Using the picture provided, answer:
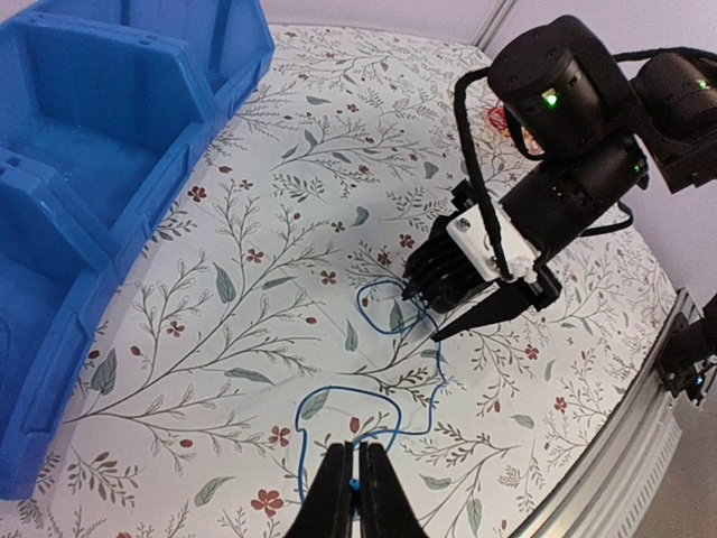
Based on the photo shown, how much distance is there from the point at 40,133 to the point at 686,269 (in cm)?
103.7

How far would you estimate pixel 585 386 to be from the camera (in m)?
0.349

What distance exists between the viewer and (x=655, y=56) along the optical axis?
173 mm

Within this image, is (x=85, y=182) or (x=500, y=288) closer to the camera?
(x=500, y=288)

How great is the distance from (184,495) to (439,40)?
33.48 inches

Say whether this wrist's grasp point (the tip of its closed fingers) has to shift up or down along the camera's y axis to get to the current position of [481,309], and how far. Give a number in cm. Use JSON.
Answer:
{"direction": "up", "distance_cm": 2.0}

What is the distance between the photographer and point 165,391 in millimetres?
222

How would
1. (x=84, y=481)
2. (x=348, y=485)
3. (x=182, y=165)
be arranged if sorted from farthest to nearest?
(x=182, y=165)
(x=84, y=481)
(x=348, y=485)

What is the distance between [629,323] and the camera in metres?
0.438

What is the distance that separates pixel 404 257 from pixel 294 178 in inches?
5.06

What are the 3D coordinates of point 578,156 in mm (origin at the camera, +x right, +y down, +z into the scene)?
(137, -66, 200)

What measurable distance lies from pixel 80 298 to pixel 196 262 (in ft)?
0.355

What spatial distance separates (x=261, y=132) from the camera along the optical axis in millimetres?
374

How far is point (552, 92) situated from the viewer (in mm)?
164

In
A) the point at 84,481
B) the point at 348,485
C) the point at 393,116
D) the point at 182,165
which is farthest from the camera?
the point at 393,116

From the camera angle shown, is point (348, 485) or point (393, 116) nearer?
point (348, 485)

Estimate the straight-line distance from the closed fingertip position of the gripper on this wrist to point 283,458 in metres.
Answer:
0.161

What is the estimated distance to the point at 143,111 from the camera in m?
0.272

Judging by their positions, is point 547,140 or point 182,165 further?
point 182,165

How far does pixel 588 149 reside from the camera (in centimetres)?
19.2

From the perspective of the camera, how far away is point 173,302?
255 mm

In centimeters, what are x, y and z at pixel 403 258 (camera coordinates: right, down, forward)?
(4.5, -0.5, 35.1)

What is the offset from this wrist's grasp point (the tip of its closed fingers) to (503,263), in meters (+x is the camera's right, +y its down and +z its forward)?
(0.076, -0.052, 0.092)

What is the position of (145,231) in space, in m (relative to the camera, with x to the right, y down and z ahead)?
(-0.144, -0.022, 0.234)

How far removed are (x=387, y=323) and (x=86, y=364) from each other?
0.231 m

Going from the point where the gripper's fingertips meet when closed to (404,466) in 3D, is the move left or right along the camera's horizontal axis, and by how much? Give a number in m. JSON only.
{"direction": "right", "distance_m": 0.036}

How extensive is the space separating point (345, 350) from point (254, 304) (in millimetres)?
76
